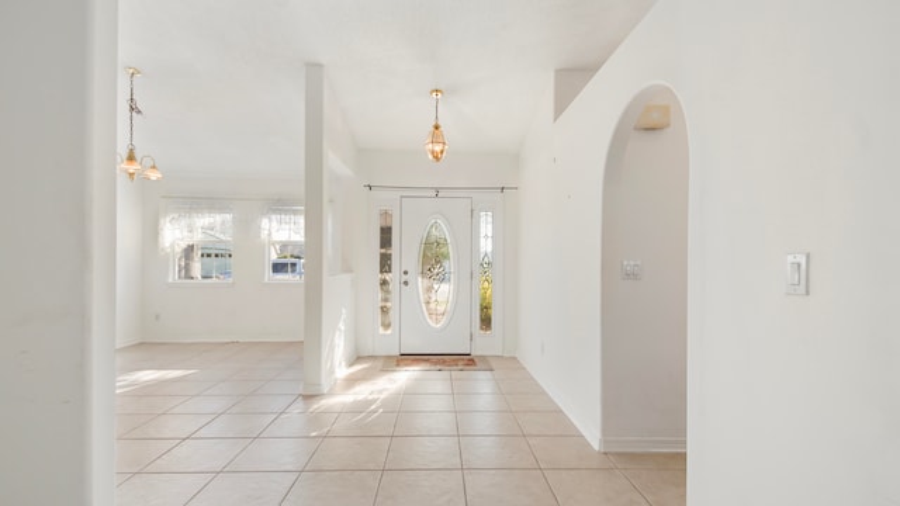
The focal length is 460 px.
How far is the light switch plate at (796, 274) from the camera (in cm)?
120.9
